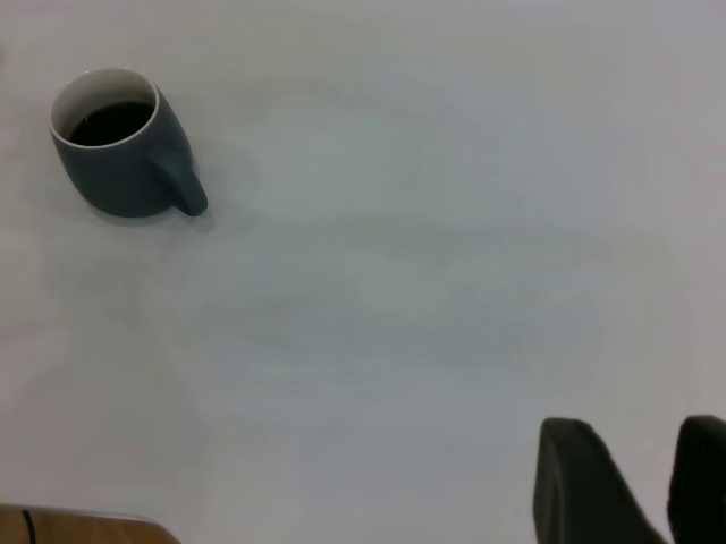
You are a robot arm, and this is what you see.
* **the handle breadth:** 0.9 in.
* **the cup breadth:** 3.8 in.
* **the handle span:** 2.4 in.
